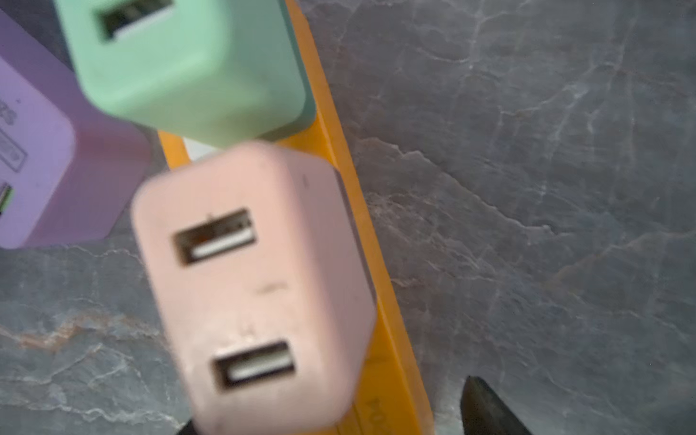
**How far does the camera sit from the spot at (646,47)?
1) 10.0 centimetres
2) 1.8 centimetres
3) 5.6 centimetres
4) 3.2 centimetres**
1

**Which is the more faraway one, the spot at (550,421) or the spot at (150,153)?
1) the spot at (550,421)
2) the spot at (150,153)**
2

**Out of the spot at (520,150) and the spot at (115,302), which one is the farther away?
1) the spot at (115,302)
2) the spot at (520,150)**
1

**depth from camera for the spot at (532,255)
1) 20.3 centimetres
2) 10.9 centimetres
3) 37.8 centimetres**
2

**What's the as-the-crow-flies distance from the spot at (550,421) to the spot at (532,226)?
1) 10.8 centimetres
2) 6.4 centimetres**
2

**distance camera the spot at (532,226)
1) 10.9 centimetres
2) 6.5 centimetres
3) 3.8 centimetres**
1

